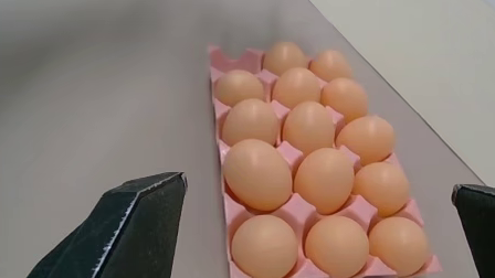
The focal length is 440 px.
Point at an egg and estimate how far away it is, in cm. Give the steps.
Position in the image: (257, 173)
Endpoints: (234, 146), (281, 204)
Span in pixels = √((281 − 234)² + (204 − 146)²) = 75 px
Real span ≈ 4.7 cm
Distance from the camera = focal length × real span ÷ span in pixels = 440 × 4.7 ÷ 75 = 27.6 cm
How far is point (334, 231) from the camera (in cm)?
26.1
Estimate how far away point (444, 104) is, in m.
0.473
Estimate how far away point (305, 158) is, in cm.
31.3
